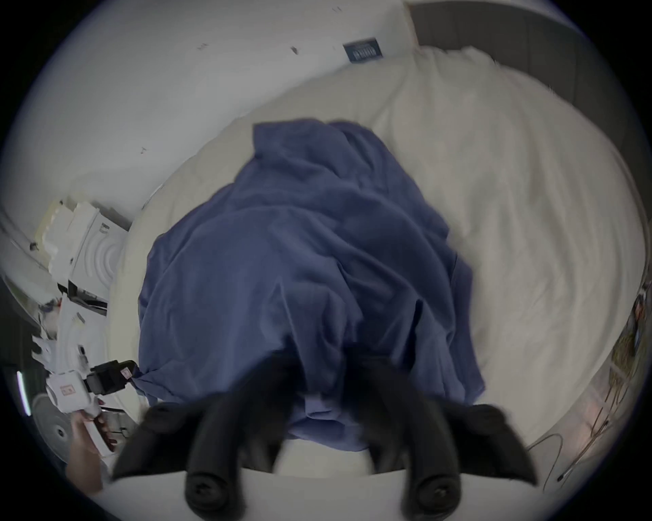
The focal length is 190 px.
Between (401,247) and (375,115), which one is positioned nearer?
(401,247)

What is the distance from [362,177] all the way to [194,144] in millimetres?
1113

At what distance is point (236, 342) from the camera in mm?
164

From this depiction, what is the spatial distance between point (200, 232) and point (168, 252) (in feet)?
0.417

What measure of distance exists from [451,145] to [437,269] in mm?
169

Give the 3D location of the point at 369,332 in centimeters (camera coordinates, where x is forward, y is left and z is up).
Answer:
(12.0, -2.9, -4.8)

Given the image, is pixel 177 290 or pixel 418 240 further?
pixel 177 290

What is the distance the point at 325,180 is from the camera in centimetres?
19.2

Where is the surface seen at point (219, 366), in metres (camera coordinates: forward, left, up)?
(0.160, 0.110, -0.110)

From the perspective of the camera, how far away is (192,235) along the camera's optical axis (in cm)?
25.2

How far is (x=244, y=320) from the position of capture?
0.554 feet

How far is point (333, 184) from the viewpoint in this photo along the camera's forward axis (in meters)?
0.185

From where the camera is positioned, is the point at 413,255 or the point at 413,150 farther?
the point at 413,150

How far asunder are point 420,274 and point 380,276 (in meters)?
0.029

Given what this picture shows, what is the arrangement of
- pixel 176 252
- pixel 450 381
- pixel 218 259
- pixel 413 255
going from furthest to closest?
1. pixel 176 252
2. pixel 218 259
3. pixel 413 255
4. pixel 450 381

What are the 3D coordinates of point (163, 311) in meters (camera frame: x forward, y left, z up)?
(0.224, 0.255, -0.080)

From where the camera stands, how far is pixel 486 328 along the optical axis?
0.101 meters

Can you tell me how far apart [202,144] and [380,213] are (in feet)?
3.722

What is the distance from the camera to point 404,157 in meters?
0.185

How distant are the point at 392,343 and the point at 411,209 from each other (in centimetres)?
11.2

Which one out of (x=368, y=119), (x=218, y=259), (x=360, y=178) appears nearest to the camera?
(x=360, y=178)

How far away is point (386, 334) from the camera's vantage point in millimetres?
111

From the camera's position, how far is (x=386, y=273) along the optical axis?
0.132m
